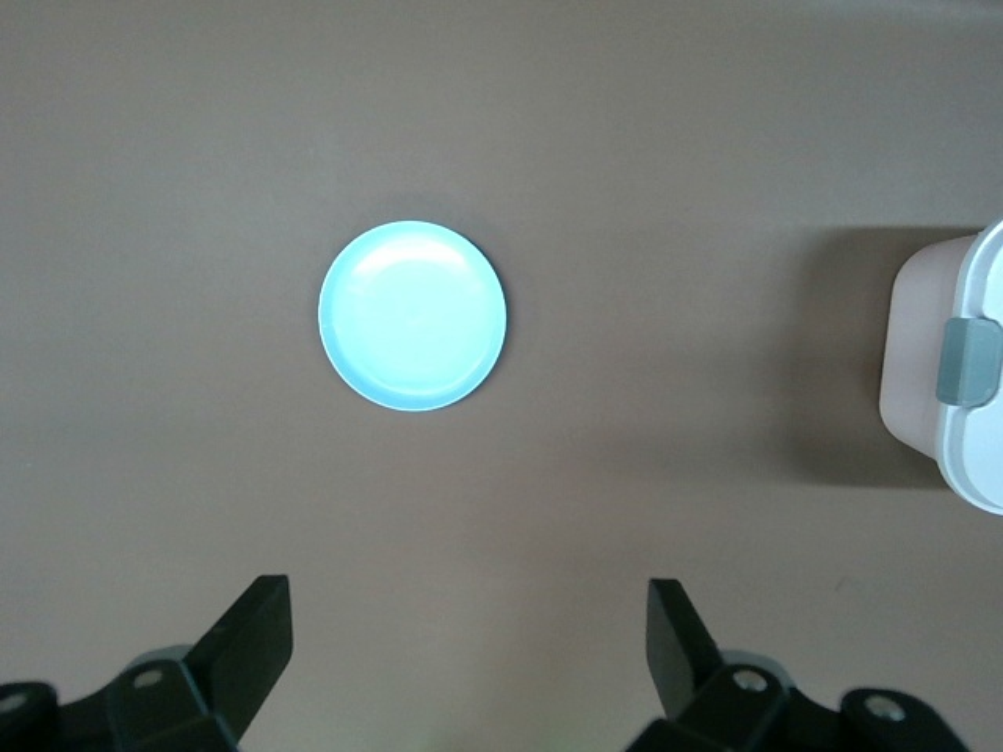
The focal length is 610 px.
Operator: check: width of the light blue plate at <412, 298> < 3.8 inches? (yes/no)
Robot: no
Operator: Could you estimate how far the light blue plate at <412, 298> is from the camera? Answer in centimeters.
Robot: 60 centimeters
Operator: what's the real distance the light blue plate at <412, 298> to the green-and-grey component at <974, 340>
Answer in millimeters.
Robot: 464 millimeters
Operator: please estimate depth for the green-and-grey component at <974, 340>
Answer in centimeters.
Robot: 44 centimeters
